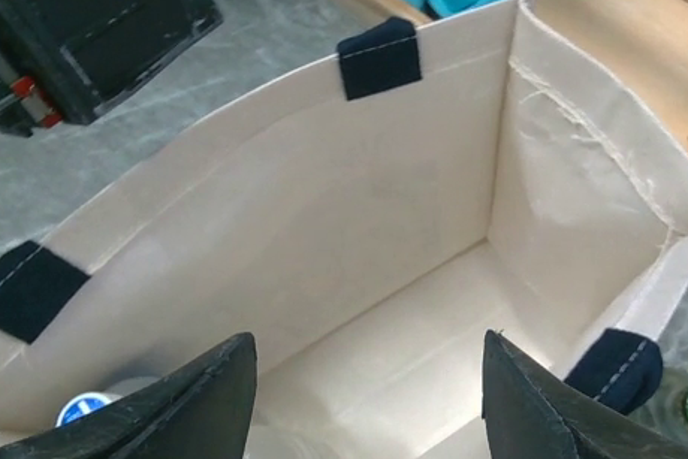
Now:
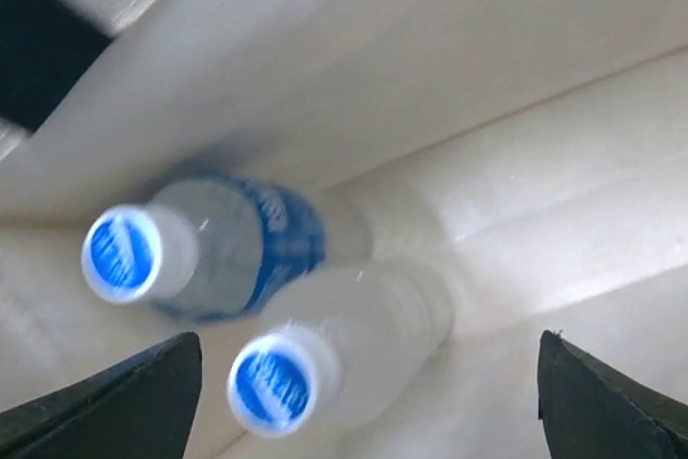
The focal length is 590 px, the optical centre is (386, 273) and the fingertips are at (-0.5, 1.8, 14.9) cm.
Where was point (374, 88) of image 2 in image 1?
[255, 304]
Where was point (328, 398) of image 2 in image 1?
out of view
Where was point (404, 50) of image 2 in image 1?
[272, 273]
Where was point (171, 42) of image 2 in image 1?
[122, 278]
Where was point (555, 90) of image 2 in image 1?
[387, 293]
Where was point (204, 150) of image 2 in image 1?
[137, 358]
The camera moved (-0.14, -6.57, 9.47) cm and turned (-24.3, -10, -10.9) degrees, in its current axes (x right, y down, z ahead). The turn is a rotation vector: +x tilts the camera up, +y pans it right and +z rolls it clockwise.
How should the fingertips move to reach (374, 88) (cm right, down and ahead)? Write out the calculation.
In image 1: (255, 304)
Lens distortion: small
With the camera's turn undone = (255, 304) rotated by (24.3, 10, 10.9) degrees = (376, 29)
Shift in y = 29 - 88 = -59 px
Pixels from centre = 29 - 273 = -244 px
Depth = (focal length * move down - pixels from centre * move ahead) / shift = (590 * (-6.57) - (-244) * 9.47) / (-59) = (-3876.3 - (-2310.68)) / (-59) = -1565.62 / (-59) = 26.5 cm
Right of the camera = (x - centre x) * depth / focal length = (374 - 386) * 26.5 / 590 = -0.5 cm
Down from the camera = (y - centre y) * depth / focal length = (88 - 273) * 26.5 / 590 = -8.3 cm
Offset = (right, down, depth) - fingertips = (-0.5, -8.3, 26.5) - (-0.5, 1.8, 14.9) = (0.0, -10.1, 11.6) cm
Is that point where the fingertips would close? no
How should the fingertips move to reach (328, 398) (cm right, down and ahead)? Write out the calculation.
In image 1: out of view, so can't triangulate
Estimated depth: about 18.5 cm
Right of the camera = (x - centre x) * depth / focal length = (328 - 386) * 18.5 / 590 = -1.8 cm
Down from the camera = (y - centre y) * depth / focal length = (398 - 273) * 18.5 / 590 = 3.9 cm
Offset = (right, down, depth) - fingertips = (-1.8, 3.9, 18.5) - (-0.5, 1.8, 14.9) = (-1.3, 2.1, 3.6) cm
Is that point where the fingertips would close? no
